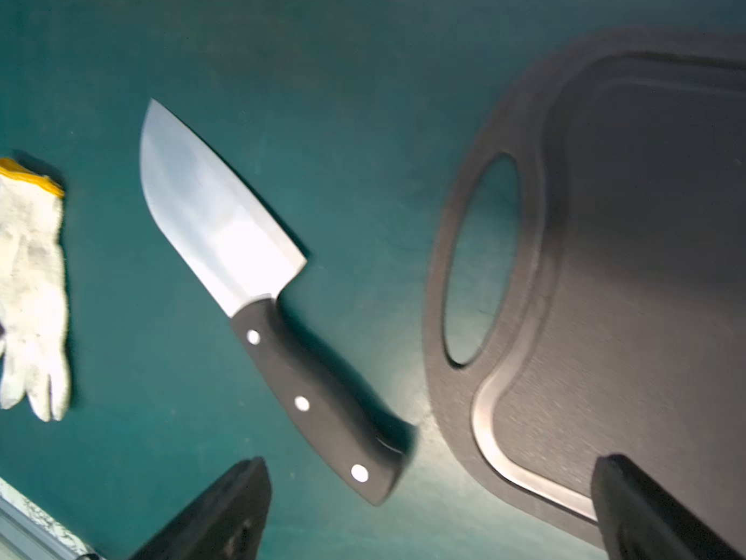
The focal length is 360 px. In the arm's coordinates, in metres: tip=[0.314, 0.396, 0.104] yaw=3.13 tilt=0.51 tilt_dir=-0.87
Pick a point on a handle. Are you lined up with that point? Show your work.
Handle: at (381, 464)
Spot straight below the gripper: (492, 387)
Error right in the picture ≈ -0.054 m
Error up in the picture ≈ -0.041 m
Picture right, in the arm's axes = (cos(yaw), sin(yaw)) = (cos(3.13), sin(3.13)) = (-1.000, 0.012)
Picture up, in the arm's axes = (-sin(yaw), cos(yaw)) = (-0.012, -1.000)
Move = error right × picture right + error up × picture up = -0.054 × (-1.000, 0.012) + (-0.041) × (-0.012, -1.000) = (0.054, 0.040) m
Target = tip + move = (0.314, 0.396) + (0.054, 0.040) = (0.368, 0.436) m
Length of the move = √(0.054² + 0.040²) = 0.067 m
Lined up (within 0.02 m)? 0.067 ≥ 0.02, so no
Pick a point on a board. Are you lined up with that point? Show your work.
Board: at (745, 280)
Spot straight below the gripper: (492, 387)
Error right in the picture ≈ 0.095 m
Error up in the picture ≈ 0.051 m
Picture right, in the arm's axes = (cos(yaw), sin(yaw)) = (cos(3.13), sin(3.13)) = (-1.000, 0.012)
Picture up, in the arm's axes = (-sin(yaw), cos(yaw)) = (-0.012, -1.000)
Move = error right × picture right + error up × picture up = 0.095 × (-1.000, 0.012) + 0.051 × (-0.012, -1.000) = (-0.096, -0.050) m
Target = tip + move = (0.314, 0.396) + (-0.096, -0.050) = (0.218, 0.346) m
Length of the move = √((-0.096)² + (-0.050)²) = 0.108 m
Lined up (within 0.02 m)? 0.108 ≥ 0.02, so no
